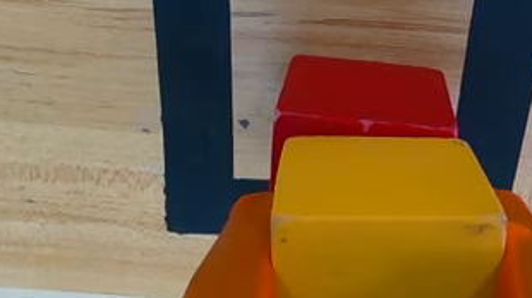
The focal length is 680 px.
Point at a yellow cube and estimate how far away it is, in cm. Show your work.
Location: (386, 223)
Edges: (273, 259), (500, 259)
Apparent size = 500 − 273 = 227 px
Physical size ≈ 3.9 cm
Distance = focal length × physical size ÷ apparent size = 680 × 3.9 ÷ 227 = 11.7 cm
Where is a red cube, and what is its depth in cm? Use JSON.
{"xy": [333, 98], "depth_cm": 15.2}
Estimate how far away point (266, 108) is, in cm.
18.6
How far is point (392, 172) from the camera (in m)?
0.13
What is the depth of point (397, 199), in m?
0.12
